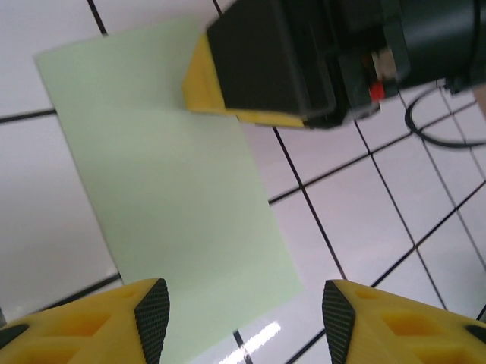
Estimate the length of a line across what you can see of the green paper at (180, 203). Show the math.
Actual span: about 20.7 cm
Edge pixels: (114, 34), (231, 332)
Span in the image = sqrt((231 - 114)^2 + (332 - 34)^2) = 320 px
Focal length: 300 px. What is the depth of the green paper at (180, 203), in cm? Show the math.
Distance from the camera = focal length * actual span / span in the image = 300 * 20.7 / 320 = 19.4 cm
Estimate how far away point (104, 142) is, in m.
0.18
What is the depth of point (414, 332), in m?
0.07
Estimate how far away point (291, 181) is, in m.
0.24
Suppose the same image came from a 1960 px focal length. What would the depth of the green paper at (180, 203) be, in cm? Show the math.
Distance from the camera = focal length * actual span / span in the image = 1960 * 20.7 / 320 = 126.8 cm
